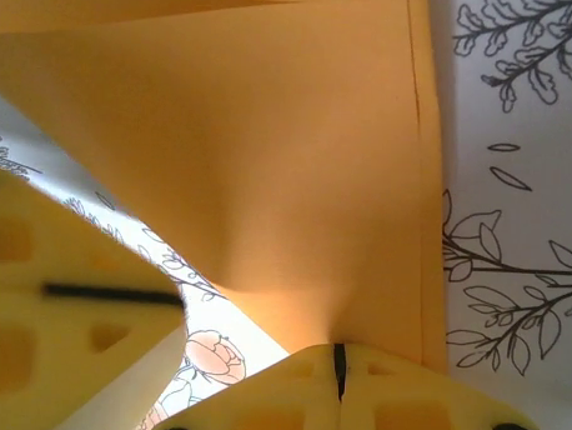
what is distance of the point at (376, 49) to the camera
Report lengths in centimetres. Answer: 6.1 cm
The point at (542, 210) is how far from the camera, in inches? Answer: 2.4 in
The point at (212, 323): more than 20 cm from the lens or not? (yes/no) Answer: No
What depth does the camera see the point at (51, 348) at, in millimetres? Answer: 66 mm
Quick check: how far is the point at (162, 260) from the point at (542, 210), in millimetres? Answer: 80 mm
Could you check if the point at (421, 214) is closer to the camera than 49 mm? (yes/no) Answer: No
